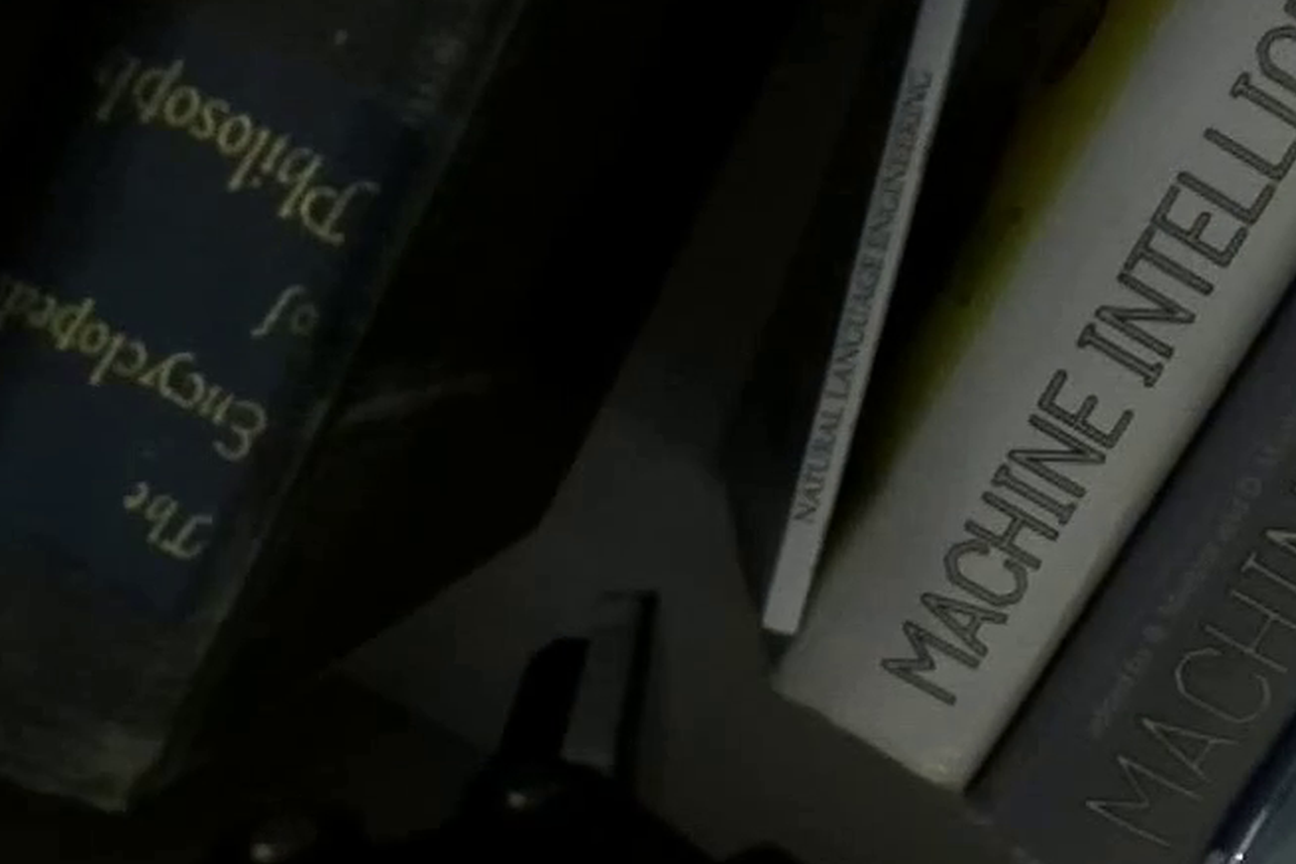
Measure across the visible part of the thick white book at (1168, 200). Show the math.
True size ≈ 5.4 cm
Opposite edges: (1036, 118), (1290, 277)
Size in pixels = sqrt((1290 - 1036)^2 + (277 - 118)^2) = 300 px
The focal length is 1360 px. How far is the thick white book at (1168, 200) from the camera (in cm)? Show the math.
Distance from the camera = focal length * true size / size in pixels = 1360 * 5.4 / 300 = 24.5 cm
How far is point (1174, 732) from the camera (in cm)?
22.9
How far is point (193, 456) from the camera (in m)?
0.155
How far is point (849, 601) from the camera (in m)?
0.232
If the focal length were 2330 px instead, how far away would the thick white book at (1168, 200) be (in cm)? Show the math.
Distance from the camera = focal length * true size / size in pixels = 2330 * 5.4 / 300 = 41.9 cm
